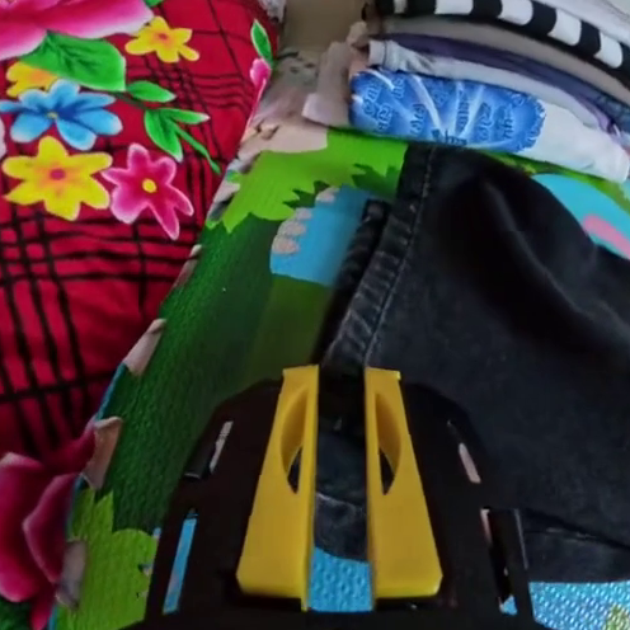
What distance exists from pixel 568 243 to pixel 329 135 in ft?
1.201

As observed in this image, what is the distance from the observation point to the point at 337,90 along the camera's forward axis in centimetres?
52.9

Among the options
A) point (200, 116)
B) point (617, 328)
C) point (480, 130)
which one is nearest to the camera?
point (617, 328)

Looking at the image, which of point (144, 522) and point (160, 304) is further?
point (160, 304)

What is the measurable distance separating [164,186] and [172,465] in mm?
241

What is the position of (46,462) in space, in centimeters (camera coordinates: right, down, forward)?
(-16.5, 8.2, 17.1)

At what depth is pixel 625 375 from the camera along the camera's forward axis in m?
0.239

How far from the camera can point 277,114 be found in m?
0.561

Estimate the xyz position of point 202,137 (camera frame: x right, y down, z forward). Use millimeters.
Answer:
(-122, -192, 358)

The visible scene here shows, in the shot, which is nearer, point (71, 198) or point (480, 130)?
point (71, 198)

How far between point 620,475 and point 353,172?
448 millimetres

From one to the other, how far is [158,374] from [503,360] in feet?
0.952

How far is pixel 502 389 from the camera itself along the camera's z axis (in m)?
0.260

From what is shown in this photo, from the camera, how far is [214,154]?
1.210 ft

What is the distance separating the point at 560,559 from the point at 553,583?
20 millimetres

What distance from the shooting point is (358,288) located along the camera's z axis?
31.0cm

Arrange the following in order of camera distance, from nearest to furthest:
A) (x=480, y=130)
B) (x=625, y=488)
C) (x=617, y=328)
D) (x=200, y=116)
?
(x=625, y=488) < (x=617, y=328) < (x=200, y=116) < (x=480, y=130)

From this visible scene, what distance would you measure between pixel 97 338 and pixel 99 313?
0.060 ft

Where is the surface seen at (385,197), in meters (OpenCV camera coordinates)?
(0.083, -0.144, 0.422)

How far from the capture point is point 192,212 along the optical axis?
0.340m

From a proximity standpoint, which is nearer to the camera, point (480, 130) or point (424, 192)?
point (424, 192)

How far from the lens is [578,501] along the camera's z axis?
201 millimetres

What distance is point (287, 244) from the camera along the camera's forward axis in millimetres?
370
